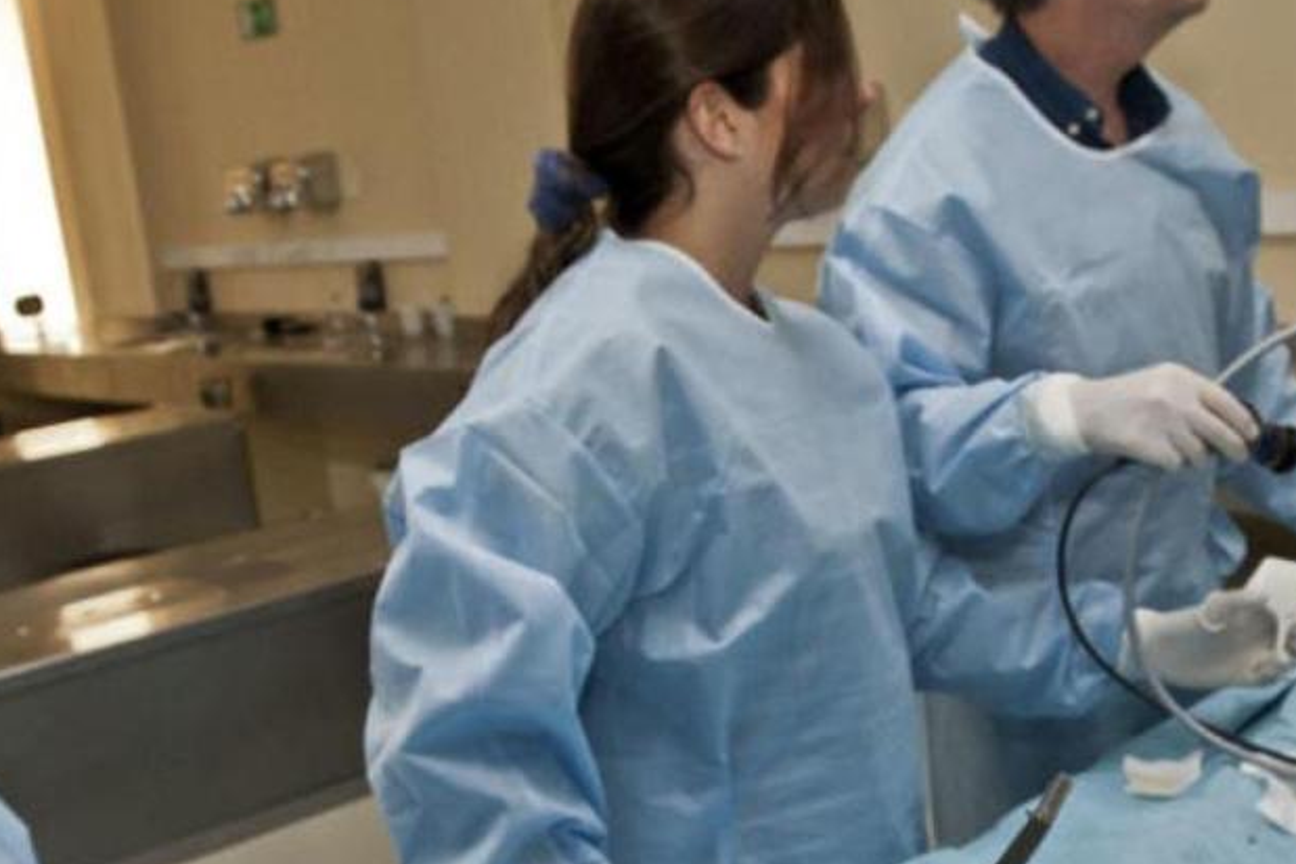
Operator: distance camera the surface at x=1022, y=120
A. 6.0 feet B. 10.8 feet
Robot: A. 6.0 feet
Operator: Could you tell me how far apart the woman with brown ponytail at pixel x=675, y=532 and the white latex glove at pixel x=1142, y=417 really are?
A. 0.5 feet B. 0.8 feet C. 1.4 feet
Robot: C. 1.4 feet
Operator: How much farther off is the surface at x=1280, y=839 than the surface at x=497, y=689?
A. 0.7 feet B. 1.2 feet C. 0.4 feet D. 0.2 feet
Robot: A. 0.7 feet
Operator: What is the depth value of the white latex glove at pixel x=1142, y=417?
A. 11.4 feet B. 5.2 feet C. 2.4 feet D. 1.1 feet
Robot: B. 5.2 feet
Operator: Tell me the distance from the viewpoint to the woman with brown ponytail.
A. 2.5 feet B. 4.7 feet
Robot: B. 4.7 feet
Operator: distance camera the surface at x=551, y=350
A. 8.1 feet B. 2.6 feet C. 4.6 feet
Robot: C. 4.6 feet
